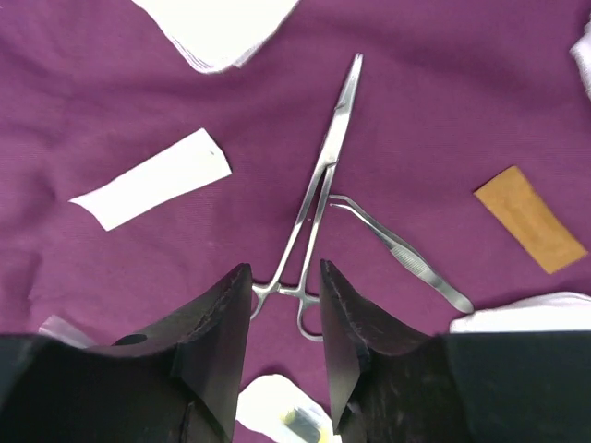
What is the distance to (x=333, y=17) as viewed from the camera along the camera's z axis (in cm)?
13.2

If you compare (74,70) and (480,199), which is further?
(480,199)

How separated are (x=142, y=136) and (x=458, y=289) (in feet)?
0.547

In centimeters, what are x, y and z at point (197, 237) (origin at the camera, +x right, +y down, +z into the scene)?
(-4.7, 0.6, 17.3)

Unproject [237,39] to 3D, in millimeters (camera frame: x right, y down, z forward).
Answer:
(-21, -64, 125)

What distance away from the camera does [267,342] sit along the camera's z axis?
0.659ft

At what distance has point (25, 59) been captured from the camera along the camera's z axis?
5.51 inches

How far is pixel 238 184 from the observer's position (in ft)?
0.529

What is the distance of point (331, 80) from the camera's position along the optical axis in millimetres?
142

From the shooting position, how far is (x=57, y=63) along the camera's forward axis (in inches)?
5.54

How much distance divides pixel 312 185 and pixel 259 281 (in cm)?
5.7

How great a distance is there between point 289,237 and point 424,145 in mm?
72

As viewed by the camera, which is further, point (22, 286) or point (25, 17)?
point (22, 286)

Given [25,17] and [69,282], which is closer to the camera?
[25,17]

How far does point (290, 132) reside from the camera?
15.1cm

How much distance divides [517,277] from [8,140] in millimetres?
241

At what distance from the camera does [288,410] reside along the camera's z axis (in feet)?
0.734
